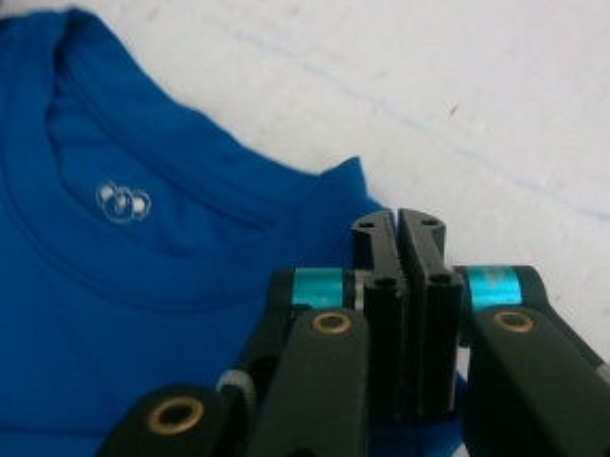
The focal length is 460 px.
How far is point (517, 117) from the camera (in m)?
0.15
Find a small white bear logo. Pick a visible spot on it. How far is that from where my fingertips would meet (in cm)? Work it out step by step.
Where the fingertips would meet: pixel (384, 281), depth ≈ 11.2 cm
Small white bear logo: pixel (124, 202), depth ≈ 13.4 cm
Forward = object depth - fingertip depth = 13.4 - 11.2 = 2.2 cm
Right of the fingertips ≈ -7.4 cm
Down from the fingertips ≈ -2.1 cm
Distance = sqrt(forward^2 + right^2 + down^2) = sqrt(2.2^2 + (-7.4)^2 + (-2.1)^2) = 8.0 cm
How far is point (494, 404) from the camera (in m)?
0.07
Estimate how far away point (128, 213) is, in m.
0.13
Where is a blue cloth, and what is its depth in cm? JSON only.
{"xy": [98, 226], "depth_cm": 13.1}
